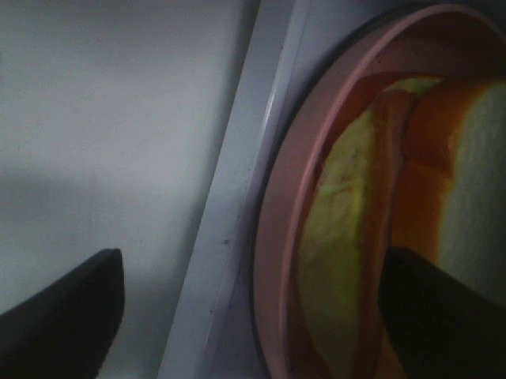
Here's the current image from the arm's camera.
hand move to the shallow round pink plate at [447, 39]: right by 9.9 centimeters; up by 6.4 centimeters; forward by 10.8 centimeters
